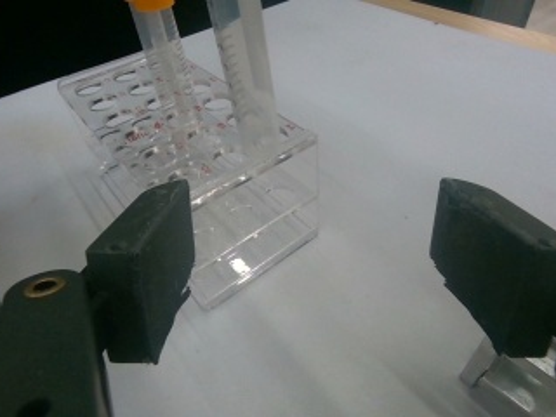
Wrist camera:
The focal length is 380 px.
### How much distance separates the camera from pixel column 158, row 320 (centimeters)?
Roughly 7.9 cm from the viewpoint.

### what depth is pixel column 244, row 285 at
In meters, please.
Close to 0.206 m.

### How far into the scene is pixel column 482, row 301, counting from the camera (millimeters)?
Roughly 83 mm.

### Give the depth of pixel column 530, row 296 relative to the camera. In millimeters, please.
Depth: 71 mm.

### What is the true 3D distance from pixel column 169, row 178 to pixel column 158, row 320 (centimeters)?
That's roughly 10.0 cm.

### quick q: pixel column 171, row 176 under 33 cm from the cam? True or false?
true

